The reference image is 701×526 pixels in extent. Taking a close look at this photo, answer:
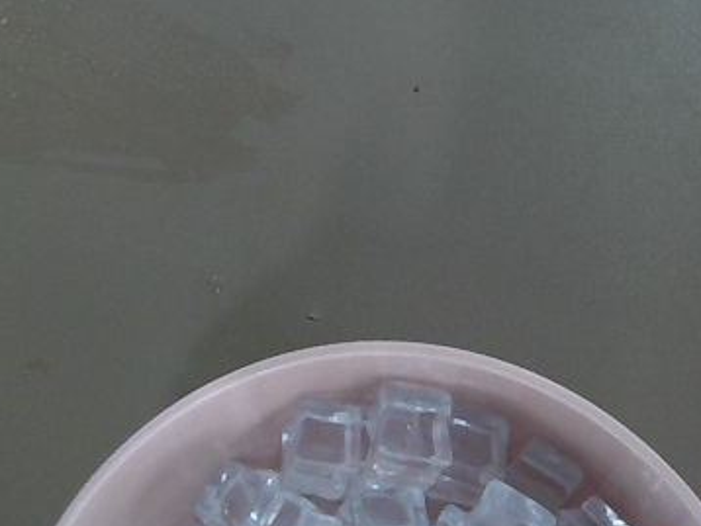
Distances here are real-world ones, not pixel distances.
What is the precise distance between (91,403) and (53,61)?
0.459 ft

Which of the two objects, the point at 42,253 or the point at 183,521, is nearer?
the point at 183,521

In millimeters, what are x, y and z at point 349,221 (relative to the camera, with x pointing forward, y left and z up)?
(347, 0, 16)

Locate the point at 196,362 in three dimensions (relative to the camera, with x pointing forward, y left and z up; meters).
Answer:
(0.351, 0.058, -0.038)

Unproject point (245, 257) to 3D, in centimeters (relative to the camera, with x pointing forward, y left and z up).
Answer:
(35.3, 4.0, 0.2)

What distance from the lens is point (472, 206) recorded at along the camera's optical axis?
33.8 cm

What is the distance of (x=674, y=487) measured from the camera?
217mm

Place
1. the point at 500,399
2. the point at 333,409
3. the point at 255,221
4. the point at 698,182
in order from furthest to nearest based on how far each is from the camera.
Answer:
1. the point at 255,221
2. the point at 698,182
3. the point at 333,409
4. the point at 500,399

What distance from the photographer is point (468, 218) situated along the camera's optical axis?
33.8 cm

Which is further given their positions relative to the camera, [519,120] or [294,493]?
[519,120]

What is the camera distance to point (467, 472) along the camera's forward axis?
26.9 cm

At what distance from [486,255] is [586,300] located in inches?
1.59

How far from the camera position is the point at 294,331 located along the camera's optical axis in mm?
345

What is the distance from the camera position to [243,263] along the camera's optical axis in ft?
1.16

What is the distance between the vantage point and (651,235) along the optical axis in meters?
0.32

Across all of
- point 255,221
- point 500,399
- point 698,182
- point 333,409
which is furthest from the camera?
point 255,221

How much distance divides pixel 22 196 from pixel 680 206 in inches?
10.10

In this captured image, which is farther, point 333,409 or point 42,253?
point 42,253

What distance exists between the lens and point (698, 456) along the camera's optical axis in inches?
12.15

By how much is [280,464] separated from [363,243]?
0.315 ft

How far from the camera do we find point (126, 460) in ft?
0.81

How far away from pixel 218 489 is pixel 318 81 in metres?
0.16
